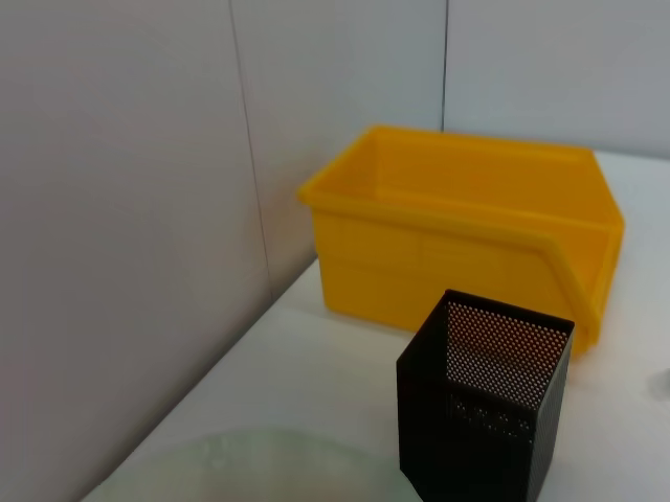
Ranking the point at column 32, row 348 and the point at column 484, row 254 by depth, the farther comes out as the point at column 484, row 254.
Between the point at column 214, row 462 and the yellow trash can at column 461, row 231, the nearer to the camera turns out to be the point at column 214, row 462.
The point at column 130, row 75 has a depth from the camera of 38 cm.
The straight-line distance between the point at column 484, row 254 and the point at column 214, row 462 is 22 cm.
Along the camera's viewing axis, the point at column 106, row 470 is 43 cm out.
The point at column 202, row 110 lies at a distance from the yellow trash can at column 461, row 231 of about 19 cm.
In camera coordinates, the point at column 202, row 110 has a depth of 44 cm.
